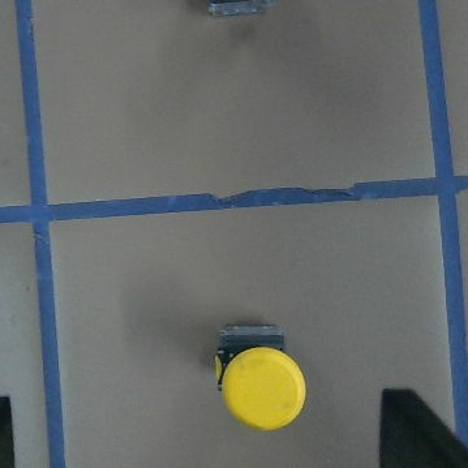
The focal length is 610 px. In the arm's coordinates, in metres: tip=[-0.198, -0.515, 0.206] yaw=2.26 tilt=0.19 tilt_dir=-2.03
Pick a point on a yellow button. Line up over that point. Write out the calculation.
Yellow button: at (265, 386)
Going straight down, the gripper lands at: (197, 306)
Gap right in the picture ≈ 0.031 m
Gap up in the picture ≈ -0.027 m
Picture right, in the arm's axes = (cos(yaw), sin(yaw)) = (cos(2.26), sin(2.26)) = (-0.636, 0.772)
Picture up, in the arm's axes = (-sin(yaw), cos(yaw)) = (-0.772, -0.636)
Move = gap right * picture right + gap up * picture up = 0.031 * (-0.636, 0.772) + (-0.027) * (-0.772, -0.636) = (0.001, 0.041) m
New position = tip + move = (-0.198, -0.515) + (0.001, 0.041) = (-0.197, -0.474) m
Length of the move = sqrt(0.001^2 + 0.041^2) = 0.041 m
Already lined up (within 0.02 m)? 0.041 >= 0.02, so no
